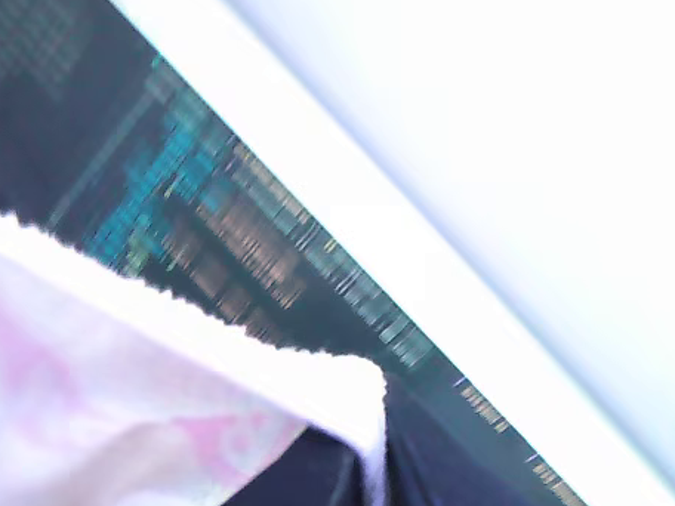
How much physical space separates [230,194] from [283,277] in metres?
0.043

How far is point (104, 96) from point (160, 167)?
0.041m

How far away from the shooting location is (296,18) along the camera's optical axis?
0.279 meters

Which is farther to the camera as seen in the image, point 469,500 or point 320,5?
point 320,5

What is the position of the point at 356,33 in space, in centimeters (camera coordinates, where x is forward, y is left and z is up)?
(27.2, -0.8, 8.9)

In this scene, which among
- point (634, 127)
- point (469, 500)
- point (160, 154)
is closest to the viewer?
point (469, 500)

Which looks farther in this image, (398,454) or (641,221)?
(641,221)

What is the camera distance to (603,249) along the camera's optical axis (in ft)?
0.874

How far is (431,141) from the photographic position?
27.7cm

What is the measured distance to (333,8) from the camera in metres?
0.272

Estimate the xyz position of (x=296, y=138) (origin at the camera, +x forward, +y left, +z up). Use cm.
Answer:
(28.8, 1.7, 4.9)

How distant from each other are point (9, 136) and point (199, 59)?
10.6cm

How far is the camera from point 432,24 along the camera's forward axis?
0.866 feet

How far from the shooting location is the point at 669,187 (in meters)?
0.256

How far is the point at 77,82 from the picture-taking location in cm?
30.8

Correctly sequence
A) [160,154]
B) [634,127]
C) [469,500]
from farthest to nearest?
[160,154]
[634,127]
[469,500]

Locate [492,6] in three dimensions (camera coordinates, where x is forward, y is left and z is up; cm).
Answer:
(25.7, -5.9, 9.5)

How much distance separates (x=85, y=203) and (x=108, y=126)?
3.7 centimetres

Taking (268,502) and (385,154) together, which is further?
(385,154)

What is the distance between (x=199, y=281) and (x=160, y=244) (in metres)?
0.024

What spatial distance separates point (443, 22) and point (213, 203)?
12.2 cm

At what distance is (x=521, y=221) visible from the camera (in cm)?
27.4

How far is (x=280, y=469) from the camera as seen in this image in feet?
0.304
